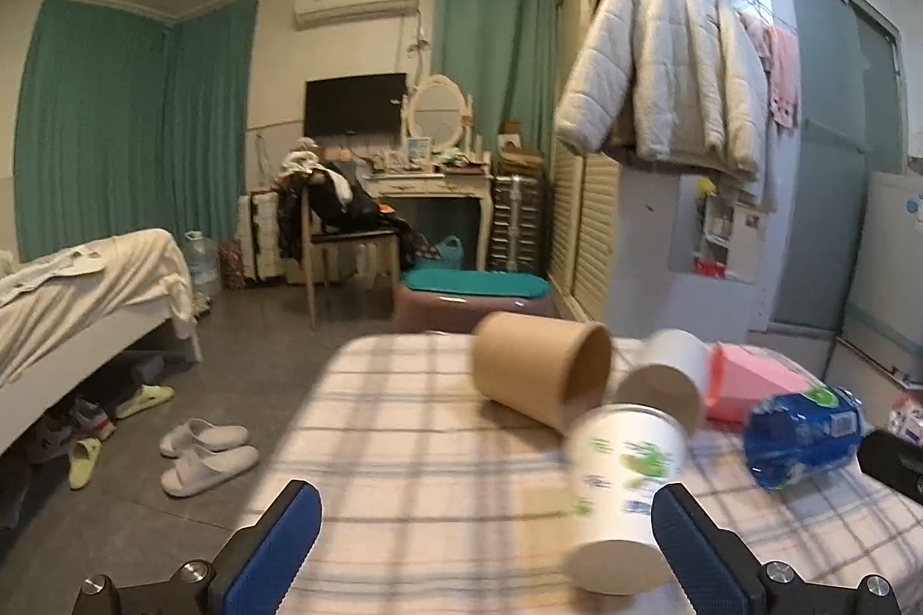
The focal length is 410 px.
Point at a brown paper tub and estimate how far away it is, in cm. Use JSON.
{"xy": [541, 370], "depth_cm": 27.1}
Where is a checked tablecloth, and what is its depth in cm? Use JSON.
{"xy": [434, 514], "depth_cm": 22.7}
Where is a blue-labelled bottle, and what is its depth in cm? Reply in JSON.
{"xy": [804, 434], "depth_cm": 21.0}
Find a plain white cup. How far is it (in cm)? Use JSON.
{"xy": [668, 377], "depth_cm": 26.4}
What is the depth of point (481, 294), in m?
0.794
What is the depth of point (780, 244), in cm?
120.8
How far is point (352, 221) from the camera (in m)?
1.667
